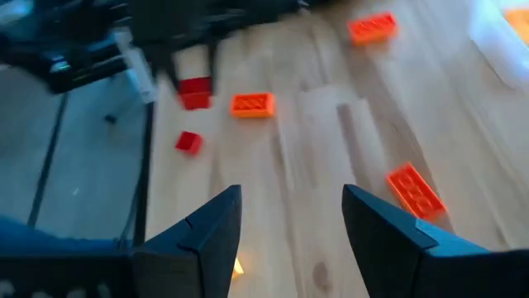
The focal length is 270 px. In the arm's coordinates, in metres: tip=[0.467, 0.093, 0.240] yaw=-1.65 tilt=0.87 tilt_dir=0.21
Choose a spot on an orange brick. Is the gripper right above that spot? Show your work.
Orange brick: pixel (421, 203)
Spot straight below the gripper: (344, 253)
Error right in the image ~ 0.090 m
Error up in the image ~ 0.048 m
Image right, in the arm's axes = (cos(yaw), sin(yaw)) = (cos(-1.65), sin(-1.65)) = (-0.079, -0.997)
Image up, in the arm's axes = (-sin(yaw), cos(yaw)) = (0.997, -0.079)
Move = error right * image right + error up * image up = 0.090 * (-0.079, -0.997) + 0.048 * (0.997, -0.079) = (0.041, -0.094) m
Target = tip + move = (0.467, 0.093) + (0.041, -0.094) = (0.508, -0.001) m
Length of the move = sqrt(0.041**2 + (-0.094)**2) = 0.103 m
Lined up (within 0.02 m)? 0.103 >= 0.02, so no
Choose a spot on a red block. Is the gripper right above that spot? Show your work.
Red block: pixel (190, 141)
Spot straight below the gripper: (344, 253)
Error right in the image ~ -0.213 m
Error up in the image ~ 0.166 m
Image right, in the arm's axes = (cos(yaw), sin(yaw)) = (cos(-1.65), sin(-1.65)) = (-0.079, -0.997)
Image up, in the arm's axes = (-sin(yaw), cos(yaw)) = (0.997, -0.079)
Move = error right * image right + error up * image up = -0.213 * (-0.079, -0.997) + 0.166 * (0.997, -0.079) = (0.182, 0.199) m
Target = tip + move = (0.467, 0.093) + (0.182, 0.199) = (0.649, 0.292) m
Length of the move = sqrt(0.182**2 + 0.199**2) = 0.270 m
Lined up (within 0.02 m)? 0.270 >= 0.02, so no
